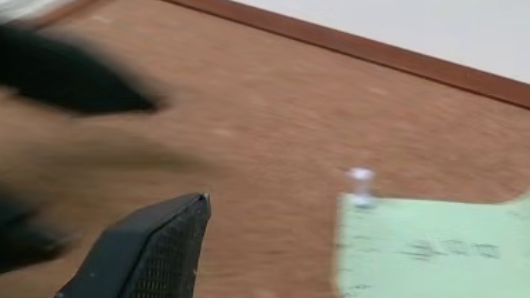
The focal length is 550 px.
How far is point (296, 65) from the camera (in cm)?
26.9
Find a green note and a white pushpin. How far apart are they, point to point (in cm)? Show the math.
Green note: at (411, 257), depth ≈ 18.0 cm
White pushpin: at (362, 177), depth ≈ 19.1 cm
Difference in the image plane ≈ 3.1 cm
Depth difference = 19.1 − 18.0 = 1.1 cm
Distance = √(difference in the image plane² + depth difference²) = √(3.1² + 1.1²) = 3.3 cm
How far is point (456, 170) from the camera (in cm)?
21.2
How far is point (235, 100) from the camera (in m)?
0.247
